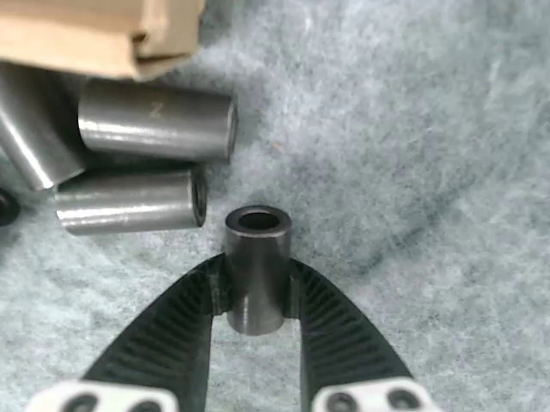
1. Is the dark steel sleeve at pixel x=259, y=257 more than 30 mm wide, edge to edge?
nope
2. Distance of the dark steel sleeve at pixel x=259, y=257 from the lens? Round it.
10 cm
